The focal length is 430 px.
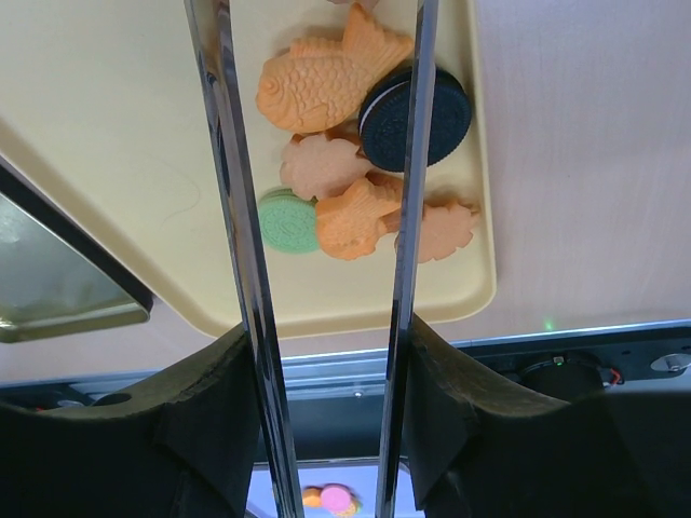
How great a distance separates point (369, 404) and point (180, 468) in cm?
41.1

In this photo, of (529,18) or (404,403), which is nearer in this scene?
(404,403)

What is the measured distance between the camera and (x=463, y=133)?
180 millimetres

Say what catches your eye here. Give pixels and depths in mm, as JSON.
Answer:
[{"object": "yellow tray", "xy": [108, 162], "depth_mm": 215}]

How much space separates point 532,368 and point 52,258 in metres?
0.357

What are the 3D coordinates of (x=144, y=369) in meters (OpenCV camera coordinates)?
(-0.198, 0.105, 0.413)

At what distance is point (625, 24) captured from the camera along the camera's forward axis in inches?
6.29

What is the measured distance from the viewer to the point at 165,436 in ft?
0.201

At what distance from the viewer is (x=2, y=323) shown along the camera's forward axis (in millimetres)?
348

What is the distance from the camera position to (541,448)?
4.4 cm

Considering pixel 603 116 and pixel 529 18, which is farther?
pixel 603 116

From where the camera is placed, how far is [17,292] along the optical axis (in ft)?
1.024

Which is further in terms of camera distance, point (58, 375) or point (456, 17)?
point (58, 375)

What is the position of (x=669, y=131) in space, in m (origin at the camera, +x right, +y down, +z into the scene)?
(0.148, -0.060, 0.194)

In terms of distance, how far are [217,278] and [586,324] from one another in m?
0.277

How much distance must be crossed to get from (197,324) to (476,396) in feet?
0.940

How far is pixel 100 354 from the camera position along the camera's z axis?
391 mm

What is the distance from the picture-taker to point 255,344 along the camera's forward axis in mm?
110
